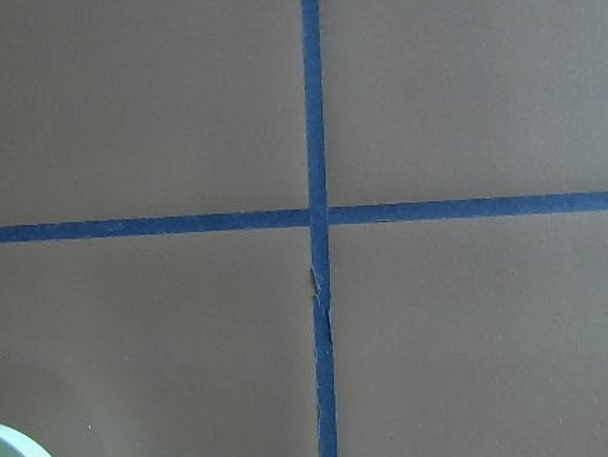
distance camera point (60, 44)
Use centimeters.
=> 38.9
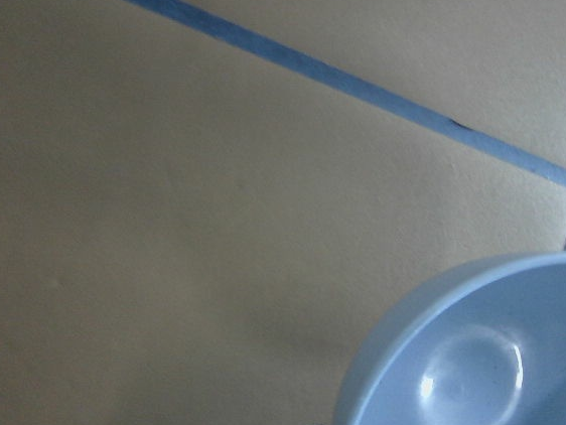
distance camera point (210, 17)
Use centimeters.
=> 22.1
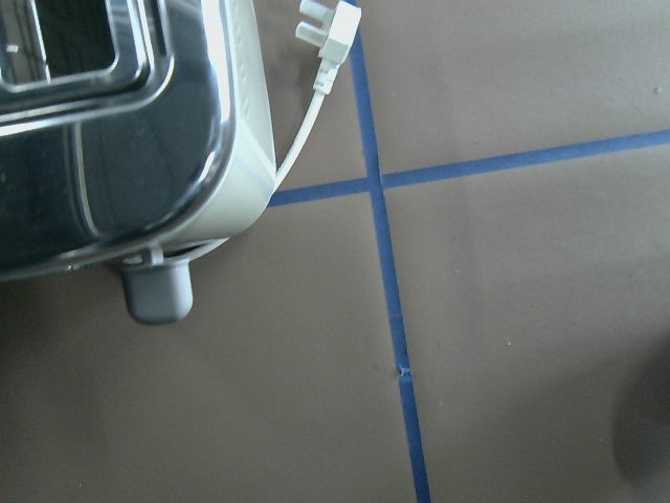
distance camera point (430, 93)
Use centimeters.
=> 33.7
